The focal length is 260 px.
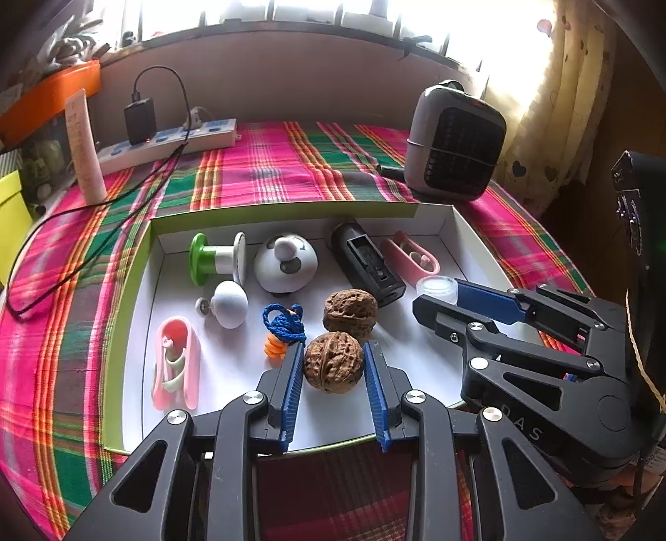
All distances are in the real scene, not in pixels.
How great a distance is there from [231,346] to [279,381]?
0.056 meters

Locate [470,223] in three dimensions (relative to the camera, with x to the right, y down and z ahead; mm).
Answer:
(156, -68, 257)

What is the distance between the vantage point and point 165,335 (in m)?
0.111

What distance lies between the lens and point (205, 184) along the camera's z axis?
0.232 meters

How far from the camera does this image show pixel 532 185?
57.6 cm

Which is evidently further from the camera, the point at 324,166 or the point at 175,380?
the point at 324,166

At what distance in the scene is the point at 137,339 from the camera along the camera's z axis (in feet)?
0.364

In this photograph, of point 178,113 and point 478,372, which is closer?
point 478,372

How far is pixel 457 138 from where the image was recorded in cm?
21.5

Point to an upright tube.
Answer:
(85, 150)

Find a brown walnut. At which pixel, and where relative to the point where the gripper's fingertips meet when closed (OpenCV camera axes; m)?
(333,366), offset (0.001, 0.002, -0.023)

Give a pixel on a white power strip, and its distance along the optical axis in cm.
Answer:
[167,144], 26.2 cm

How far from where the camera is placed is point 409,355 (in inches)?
5.70

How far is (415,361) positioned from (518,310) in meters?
0.070

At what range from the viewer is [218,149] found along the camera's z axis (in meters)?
0.296

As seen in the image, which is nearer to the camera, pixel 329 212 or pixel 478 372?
pixel 478 372

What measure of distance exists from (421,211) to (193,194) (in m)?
0.215

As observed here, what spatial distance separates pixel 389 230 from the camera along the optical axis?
0.662 feet

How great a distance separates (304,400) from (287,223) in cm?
11.6

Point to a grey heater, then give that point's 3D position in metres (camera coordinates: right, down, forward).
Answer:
(456, 142), at (0.129, -0.148, 0.218)

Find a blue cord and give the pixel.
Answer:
(285,327)

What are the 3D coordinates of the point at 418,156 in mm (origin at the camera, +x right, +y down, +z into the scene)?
(91, -134, 239)

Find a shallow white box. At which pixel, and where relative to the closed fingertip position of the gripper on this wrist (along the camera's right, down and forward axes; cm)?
(291, 210), offset (-2.8, -8.4, 3.8)
